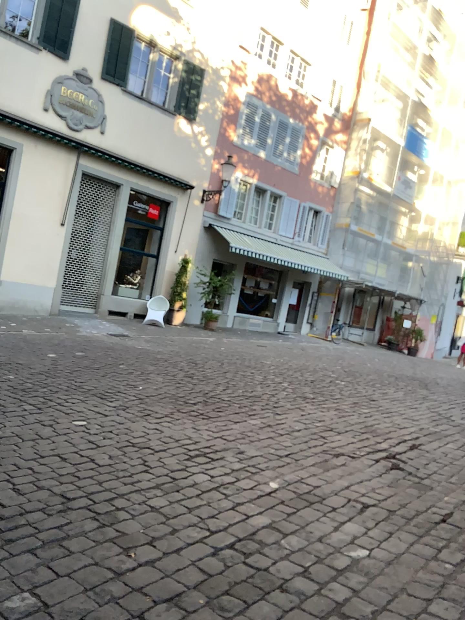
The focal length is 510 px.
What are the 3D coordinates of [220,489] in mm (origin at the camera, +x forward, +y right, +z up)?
(3221, -71, -1178)

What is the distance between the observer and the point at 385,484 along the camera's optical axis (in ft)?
11.9

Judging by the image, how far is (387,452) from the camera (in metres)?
4.46

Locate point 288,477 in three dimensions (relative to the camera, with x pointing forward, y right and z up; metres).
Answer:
(3.56, 0.40, -1.22)

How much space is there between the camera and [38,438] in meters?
3.86

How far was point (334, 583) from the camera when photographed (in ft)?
7.40

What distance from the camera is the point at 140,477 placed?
3.29 metres

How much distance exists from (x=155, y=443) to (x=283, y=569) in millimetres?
1907

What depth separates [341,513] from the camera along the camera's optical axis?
302 centimetres

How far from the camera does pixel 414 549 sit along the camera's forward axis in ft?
8.66

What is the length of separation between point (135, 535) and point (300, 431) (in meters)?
2.62

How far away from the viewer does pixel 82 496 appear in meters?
2.90

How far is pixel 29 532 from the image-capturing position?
2422 mm

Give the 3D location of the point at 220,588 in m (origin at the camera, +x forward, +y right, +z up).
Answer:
(2.14, -0.05, -1.20)
